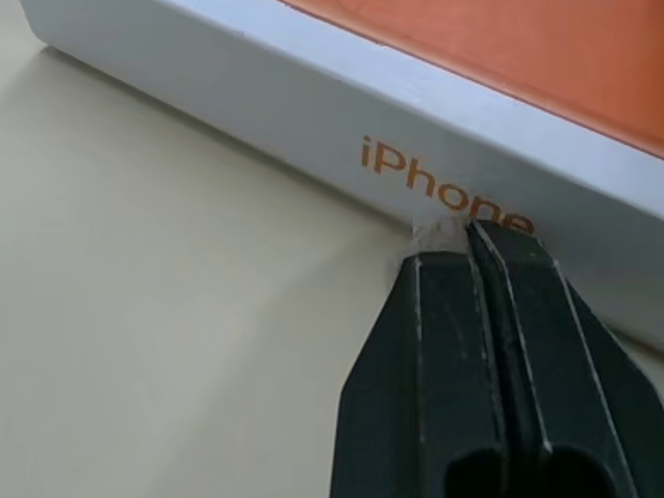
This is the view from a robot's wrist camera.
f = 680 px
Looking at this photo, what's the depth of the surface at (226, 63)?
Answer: ~106 millimeters
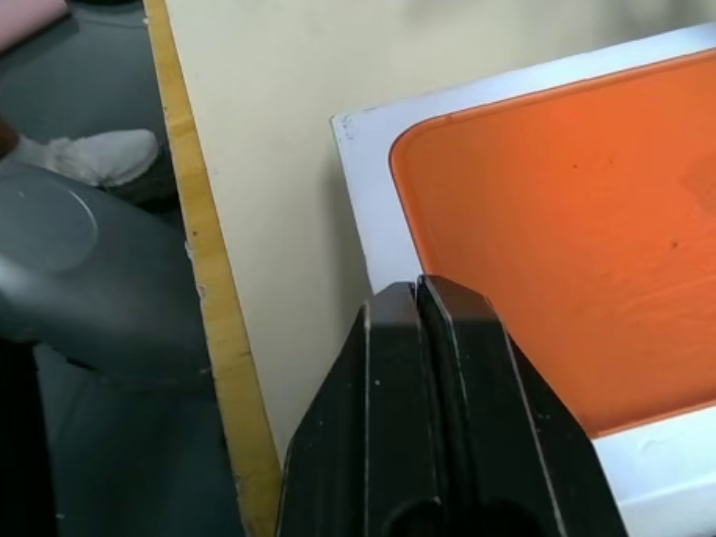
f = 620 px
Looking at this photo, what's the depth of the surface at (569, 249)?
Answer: ~106 millimeters
